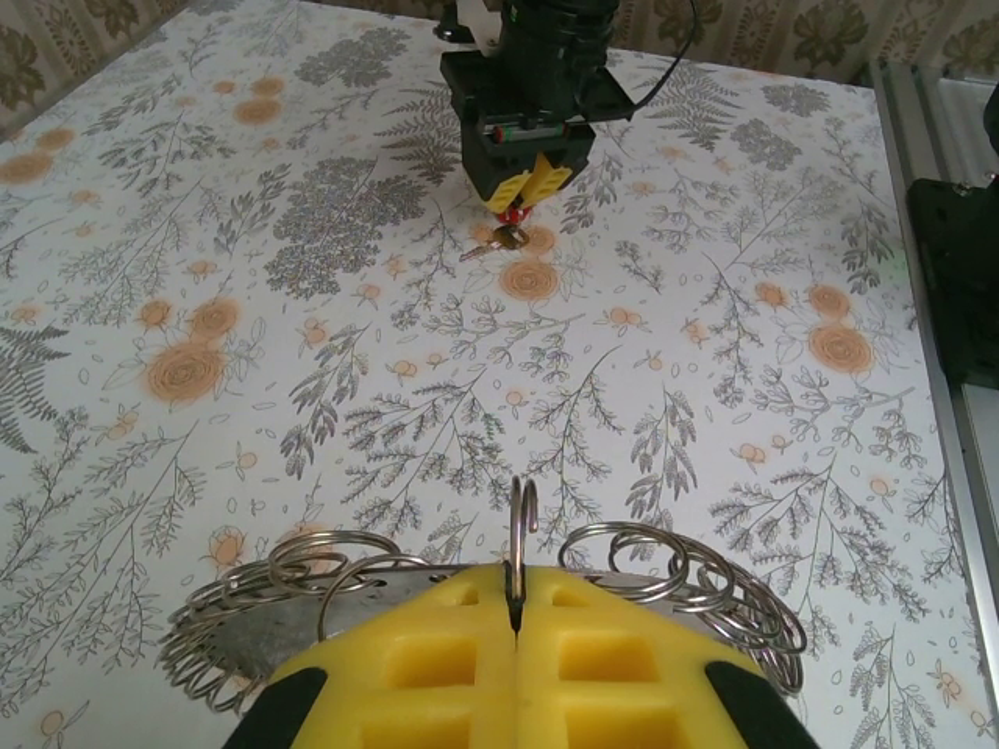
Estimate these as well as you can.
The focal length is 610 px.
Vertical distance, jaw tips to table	0.19 m
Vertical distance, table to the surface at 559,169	0.06 m
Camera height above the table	0.29 m
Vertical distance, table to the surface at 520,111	0.11 m
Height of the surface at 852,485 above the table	0.00 m
